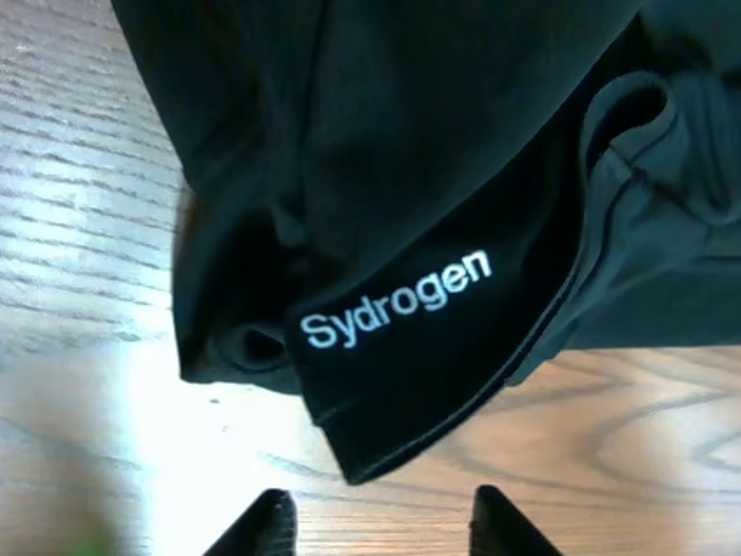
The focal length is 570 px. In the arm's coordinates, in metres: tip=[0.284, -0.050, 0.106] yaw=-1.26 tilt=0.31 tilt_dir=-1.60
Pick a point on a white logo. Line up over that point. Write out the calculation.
White logo: pixel (326, 330)
Where the gripper would land: (303, 348)
Gap right in the image ~ 0.006 m
Gap up in the image ~ 0.003 m
Image right, in the arm's axes = (cos(yaw), sin(yaw)) = (cos(-1.26), sin(-1.26)) = (0.306, -0.952)
Image up, in the arm's axes = (-sin(yaw), cos(yaw)) = (0.952, 0.306)
Move = gap right * image right + gap up * image up = 0.006 * (0.306, -0.952) + 0.003 * (0.952, 0.306) = (0.005, -0.005) m
Goal = tip + move = (0.284, -0.050) + (0.005, -0.005) = (0.289, -0.055) m
Length of the move = sqrt(0.005**2 + (-0.005)**2) = 0.007 m
Lined up before moving (within 0.02 m)? 0.007 < 0.02, so yes
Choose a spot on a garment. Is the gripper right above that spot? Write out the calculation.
Garment: pixel (509, 182)
Where the gripper would land: (303, 348)
Gap right in the image ~ 0.060 m
Gap up in the image ~ 0.030 m
Image right, in the arm's axes = (cos(yaw), sin(yaw)) = (cos(-1.26), sin(-1.26)) = (0.306, -0.952)
Image up, in the arm's axes = (-sin(yaw), cos(yaw)) = (0.952, 0.306)
Move = gap right * image right + gap up * image up = 0.060 * (0.306, -0.952) + 0.030 * (0.952, 0.306) = (0.047, -0.048) m
Goal = tip + move = (0.284, -0.050) + (0.047, -0.048) = (0.331, -0.098) m
Length of the move = sqrt(0.047**2 + (-0.048)**2) = 0.067 m
Lined up (within 0.02 m)? 0.067 >= 0.02, so no
